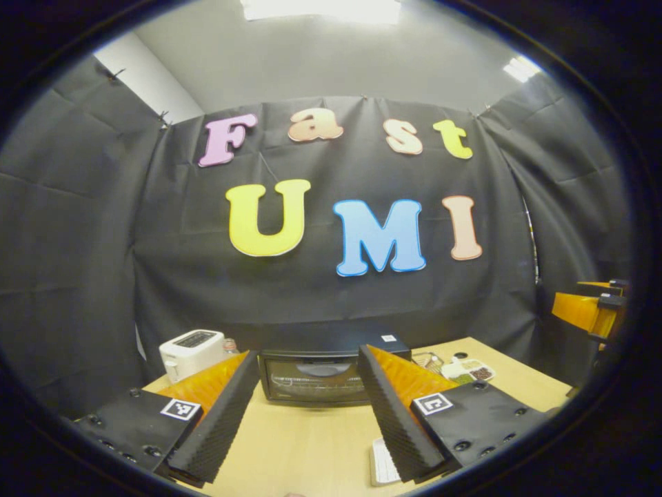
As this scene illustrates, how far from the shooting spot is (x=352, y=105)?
0.950 m

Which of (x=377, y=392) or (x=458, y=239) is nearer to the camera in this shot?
(x=377, y=392)

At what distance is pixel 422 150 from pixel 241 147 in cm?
88.6

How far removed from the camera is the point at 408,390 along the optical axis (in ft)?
0.270

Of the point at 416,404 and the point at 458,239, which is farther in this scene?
the point at 458,239

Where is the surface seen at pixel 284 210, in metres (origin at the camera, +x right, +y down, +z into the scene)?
(-0.181, -0.170, 0.845)

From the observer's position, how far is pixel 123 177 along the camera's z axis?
0.626 m

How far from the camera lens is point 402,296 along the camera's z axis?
2.746 feet

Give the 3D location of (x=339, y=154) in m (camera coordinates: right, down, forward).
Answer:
(0.050, -0.472, 0.907)

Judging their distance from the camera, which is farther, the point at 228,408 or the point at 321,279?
the point at 321,279

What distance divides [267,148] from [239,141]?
0.173 metres

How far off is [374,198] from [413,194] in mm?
188

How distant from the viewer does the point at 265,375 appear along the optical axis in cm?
41.9

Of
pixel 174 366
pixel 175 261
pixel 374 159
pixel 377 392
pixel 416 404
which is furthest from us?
pixel 374 159

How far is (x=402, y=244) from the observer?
86.6 centimetres

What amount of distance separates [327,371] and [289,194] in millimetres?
731

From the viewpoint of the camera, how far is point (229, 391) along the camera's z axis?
0.080 meters

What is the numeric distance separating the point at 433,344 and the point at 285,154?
1.163 meters

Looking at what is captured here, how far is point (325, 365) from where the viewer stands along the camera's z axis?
0.409m

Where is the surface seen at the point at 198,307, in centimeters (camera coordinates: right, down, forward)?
(-54.5, 28.2, 77.2)

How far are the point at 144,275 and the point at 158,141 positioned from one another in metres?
0.863

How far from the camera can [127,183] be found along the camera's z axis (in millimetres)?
652

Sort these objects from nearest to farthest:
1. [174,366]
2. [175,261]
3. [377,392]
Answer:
[377,392], [174,366], [175,261]
